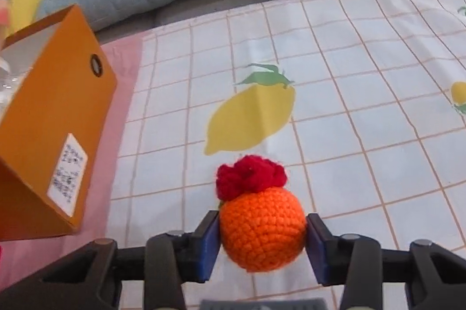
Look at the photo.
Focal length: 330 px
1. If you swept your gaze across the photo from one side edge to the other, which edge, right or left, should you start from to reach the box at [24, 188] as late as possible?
right
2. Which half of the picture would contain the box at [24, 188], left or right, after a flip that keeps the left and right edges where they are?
left
